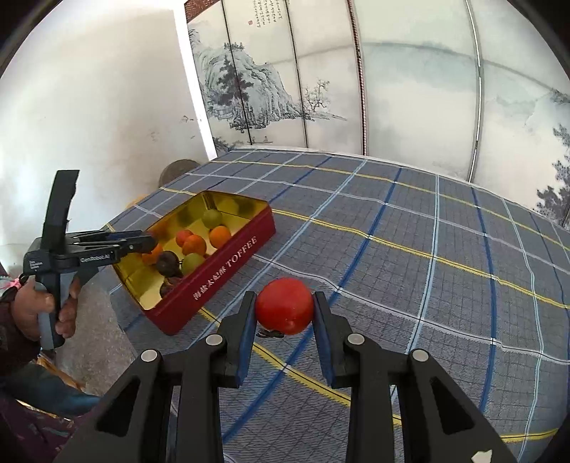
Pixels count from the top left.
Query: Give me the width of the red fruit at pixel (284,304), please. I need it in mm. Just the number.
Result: 29
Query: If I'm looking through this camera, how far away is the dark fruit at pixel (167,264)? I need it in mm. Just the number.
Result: 291
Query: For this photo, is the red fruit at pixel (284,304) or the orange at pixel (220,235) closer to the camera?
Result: red fruit
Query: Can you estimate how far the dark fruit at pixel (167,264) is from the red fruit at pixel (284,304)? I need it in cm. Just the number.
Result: 25.5
